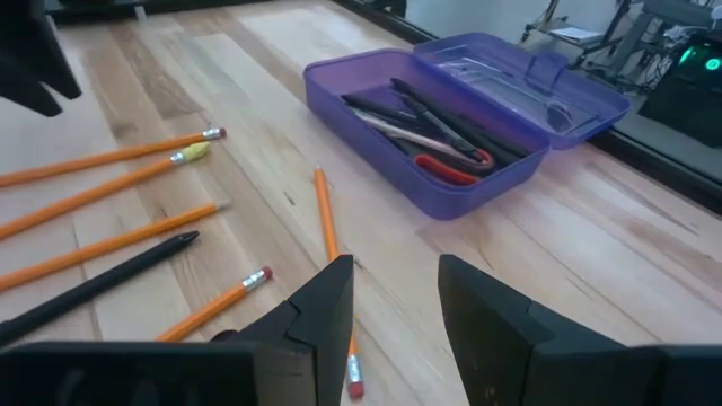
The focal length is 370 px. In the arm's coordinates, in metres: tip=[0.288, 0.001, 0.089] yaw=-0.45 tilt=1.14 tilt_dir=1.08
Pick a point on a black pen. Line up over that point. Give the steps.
Black pen: pixel (18, 326)
Where the gripper would land: (362, 388)
Offset right in the image ≈ -0.179 m
Offset up in the image ≈ 0.023 m
Image right, in the arm's axes = (cos(yaw), sin(yaw)) = (cos(-0.45), sin(-0.45)) = (0.900, -0.435)
Image up, in the arm's axes = (-sin(yaw), cos(yaw)) = (0.435, 0.900)
Move = offset right × image right + offset up × image up = -0.179 × (0.900, -0.435) + 0.023 × (0.435, 0.900) = (-0.151, 0.099) m
Goal = tip + move = (0.288, 0.001) + (-0.151, 0.099) = (0.137, 0.100) m
Distance to move = √((-0.151)² + 0.099²) = 0.181 m
Lined up before the move (within 0.02 m)? 0.181 ≥ 0.02, so no
